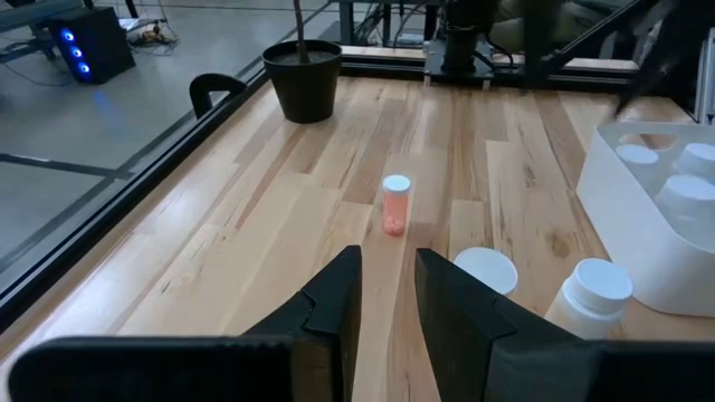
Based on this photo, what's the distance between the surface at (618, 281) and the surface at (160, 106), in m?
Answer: Approx. 2.916 metres
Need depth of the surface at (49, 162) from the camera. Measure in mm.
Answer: Approx. 2039 millimetres
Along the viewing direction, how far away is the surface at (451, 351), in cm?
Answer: Approx. 7.4 centimetres
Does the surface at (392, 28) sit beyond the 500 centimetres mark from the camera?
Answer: No
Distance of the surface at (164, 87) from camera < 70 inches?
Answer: No
